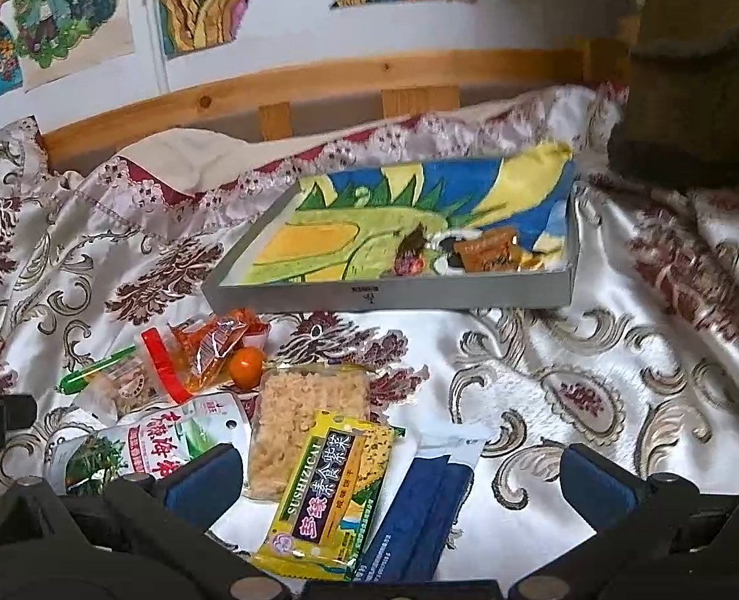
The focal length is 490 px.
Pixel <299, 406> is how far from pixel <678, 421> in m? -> ~0.255 meters
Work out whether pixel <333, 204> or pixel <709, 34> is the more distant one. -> pixel <333, 204>
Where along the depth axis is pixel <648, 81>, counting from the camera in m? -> ~0.344 meters
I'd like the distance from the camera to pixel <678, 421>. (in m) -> ~0.270 meters
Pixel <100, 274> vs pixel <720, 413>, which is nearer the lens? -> pixel <720, 413>
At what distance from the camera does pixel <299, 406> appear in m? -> ~0.323 meters
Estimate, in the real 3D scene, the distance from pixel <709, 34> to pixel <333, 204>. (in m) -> ~0.475 meters
